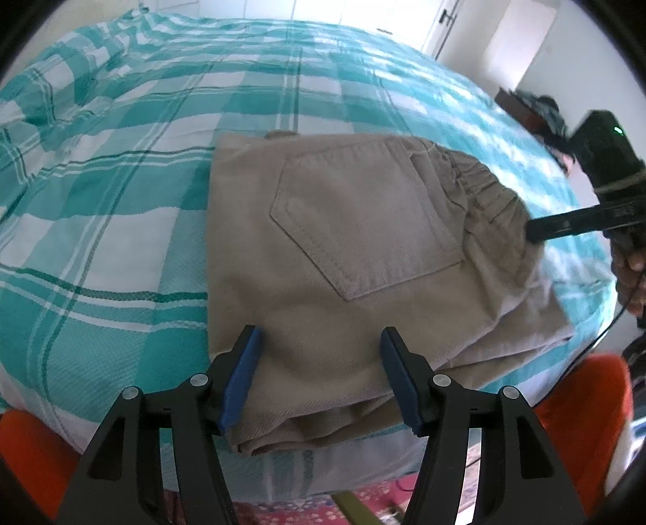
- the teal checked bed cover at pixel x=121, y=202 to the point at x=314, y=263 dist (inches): 8.0
